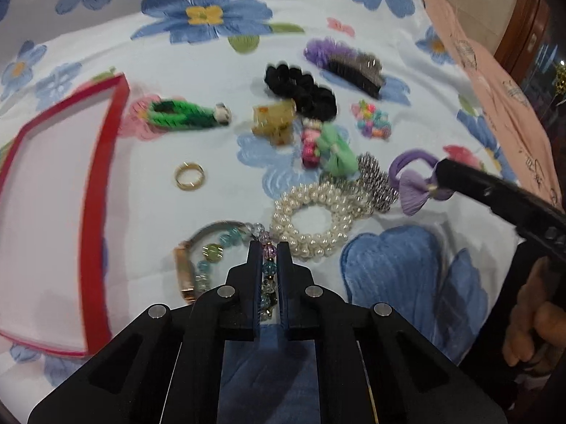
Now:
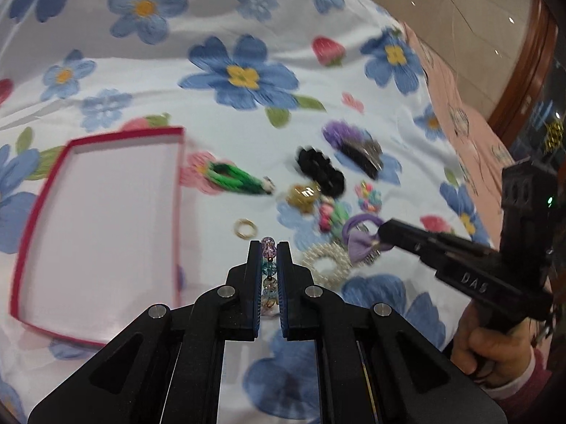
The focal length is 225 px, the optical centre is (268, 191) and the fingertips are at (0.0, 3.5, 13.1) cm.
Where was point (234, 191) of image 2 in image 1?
[179, 129]
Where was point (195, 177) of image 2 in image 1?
[135, 124]
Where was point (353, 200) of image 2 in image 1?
[351, 123]
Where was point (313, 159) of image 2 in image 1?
[289, 77]
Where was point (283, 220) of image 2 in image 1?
[246, 157]
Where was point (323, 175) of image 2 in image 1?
[302, 93]
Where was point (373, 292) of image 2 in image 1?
[389, 256]
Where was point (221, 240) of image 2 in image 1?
[157, 196]
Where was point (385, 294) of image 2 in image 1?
[407, 256]
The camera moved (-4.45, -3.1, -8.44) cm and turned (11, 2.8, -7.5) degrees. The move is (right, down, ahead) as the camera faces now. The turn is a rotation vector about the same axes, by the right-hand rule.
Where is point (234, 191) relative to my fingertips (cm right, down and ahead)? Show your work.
Match in image 1: (179, 129)
Lens distortion: too large to triangulate
Depth by eye ≈ 28.4 cm
Right of the camera = (x - centre x) * depth / focal length = (234 - 268) * 28.4 / 225 = -4.3 cm
Down from the camera = (y - centre y) * depth / focal length = (191 - 191) * 28.4 / 225 = 0.0 cm
From the fingertips = (right, down, depth) - fingertips = (-4.3, 0.0, 28.4) - (0.0, 3.5, 13.1) = (-4.3, -3.5, 15.3) cm
Would the fingertips close on that exact spot? no
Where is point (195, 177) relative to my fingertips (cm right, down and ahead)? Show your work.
Match in image 1: (135, 124)
Lens distortion: too large to triangulate
Depth by eye ≈ 28.5 cm
Right of the camera ≈ -9.6 cm
Down from the camera ≈ -1.8 cm
From the fingertips = (right, down, depth) - fingertips = (-9.6, -1.8, 28.5) - (0.0, 3.5, 13.1) = (-9.6, -5.3, 15.4) cm
Would the fingertips close on that exact spot? no
